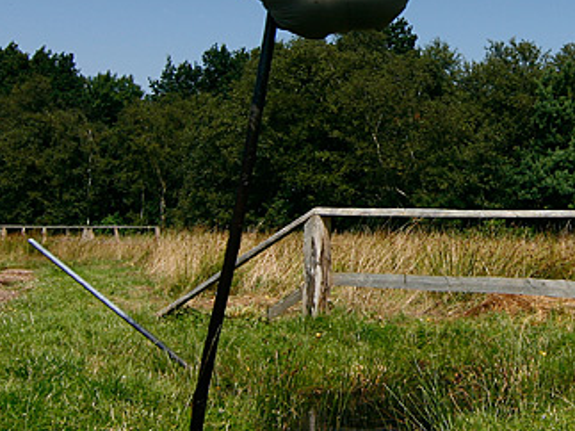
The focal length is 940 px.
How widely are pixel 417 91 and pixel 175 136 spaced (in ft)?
55.9

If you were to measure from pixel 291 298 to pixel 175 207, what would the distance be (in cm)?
5081

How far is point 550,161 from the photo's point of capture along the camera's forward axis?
132 feet

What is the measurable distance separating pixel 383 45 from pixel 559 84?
26.1 meters

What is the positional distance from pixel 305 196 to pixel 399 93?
599 centimetres

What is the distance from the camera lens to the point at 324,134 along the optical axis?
40.0m

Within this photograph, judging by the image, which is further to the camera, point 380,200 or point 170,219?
point 170,219

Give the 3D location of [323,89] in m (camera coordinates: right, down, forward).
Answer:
(1.49, -5.27, 39.89)

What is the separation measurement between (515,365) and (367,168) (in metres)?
33.5

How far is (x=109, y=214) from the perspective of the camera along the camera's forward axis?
61574 millimetres

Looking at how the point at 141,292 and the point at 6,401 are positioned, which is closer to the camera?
the point at 6,401

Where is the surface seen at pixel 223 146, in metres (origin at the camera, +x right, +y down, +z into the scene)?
(-2.71, -3.09, 43.04)

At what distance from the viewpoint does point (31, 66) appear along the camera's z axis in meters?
84.8

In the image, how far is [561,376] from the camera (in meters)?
5.98

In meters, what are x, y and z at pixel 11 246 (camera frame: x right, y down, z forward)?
(-6.33, 0.62, 24.38)

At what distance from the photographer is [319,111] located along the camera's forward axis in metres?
39.6

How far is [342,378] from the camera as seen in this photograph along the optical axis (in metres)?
6.73

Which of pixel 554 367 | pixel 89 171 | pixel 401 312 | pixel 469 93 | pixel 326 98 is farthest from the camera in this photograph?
pixel 89 171

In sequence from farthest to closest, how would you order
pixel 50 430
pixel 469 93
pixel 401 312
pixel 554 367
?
pixel 469 93 → pixel 401 312 → pixel 554 367 → pixel 50 430

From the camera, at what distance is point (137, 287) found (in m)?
14.5

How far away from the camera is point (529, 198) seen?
40726 millimetres

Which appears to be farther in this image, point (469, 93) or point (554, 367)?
point (469, 93)

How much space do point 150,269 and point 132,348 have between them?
8.14 m
